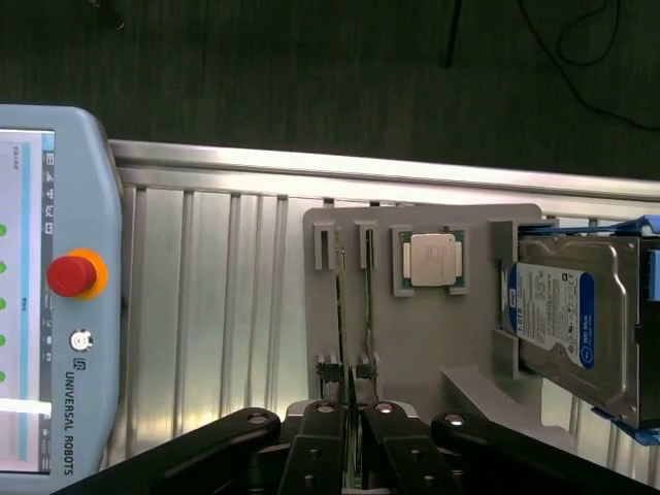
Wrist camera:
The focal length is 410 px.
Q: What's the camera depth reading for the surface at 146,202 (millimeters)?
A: 341
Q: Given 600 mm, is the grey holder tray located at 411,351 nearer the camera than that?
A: Yes
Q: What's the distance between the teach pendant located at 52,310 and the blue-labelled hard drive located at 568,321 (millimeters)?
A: 364
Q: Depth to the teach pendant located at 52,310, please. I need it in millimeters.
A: 302
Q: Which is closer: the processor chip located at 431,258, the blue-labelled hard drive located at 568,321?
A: blue-labelled hard drive
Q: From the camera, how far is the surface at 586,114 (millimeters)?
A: 1238
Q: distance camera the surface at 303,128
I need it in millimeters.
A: 1175
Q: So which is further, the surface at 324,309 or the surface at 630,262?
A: surface at 324,309
